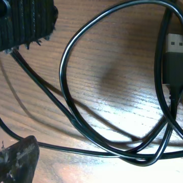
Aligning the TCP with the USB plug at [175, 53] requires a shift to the right.
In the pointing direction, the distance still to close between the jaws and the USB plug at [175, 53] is 3.7 cm.
